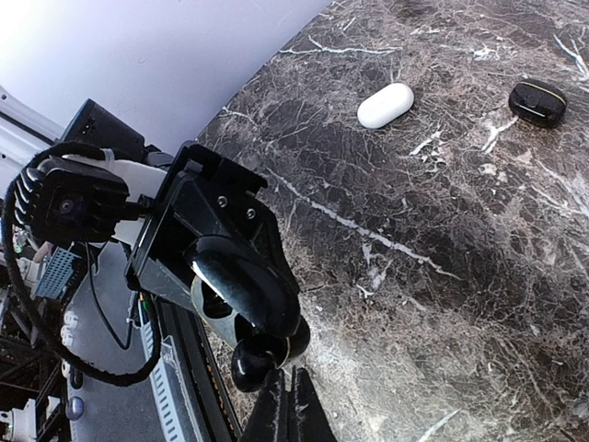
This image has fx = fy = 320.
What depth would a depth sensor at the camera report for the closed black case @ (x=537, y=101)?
The picture puts the closed black case @ (x=537, y=101) at a depth of 19.5 centimetres.

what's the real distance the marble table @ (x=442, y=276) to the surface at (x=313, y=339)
As the crow flies, the marble table @ (x=442, y=276) to the surface at (x=313, y=339) is 12.2 centimetres.

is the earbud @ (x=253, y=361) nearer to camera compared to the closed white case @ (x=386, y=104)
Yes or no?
yes

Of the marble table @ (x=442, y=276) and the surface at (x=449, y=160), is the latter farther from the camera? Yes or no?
yes

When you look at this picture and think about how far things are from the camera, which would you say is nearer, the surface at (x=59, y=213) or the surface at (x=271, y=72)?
In this photo, of the surface at (x=59, y=213) and the surface at (x=271, y=72), the one closer to the camera is the surface at (x=59, y=213).

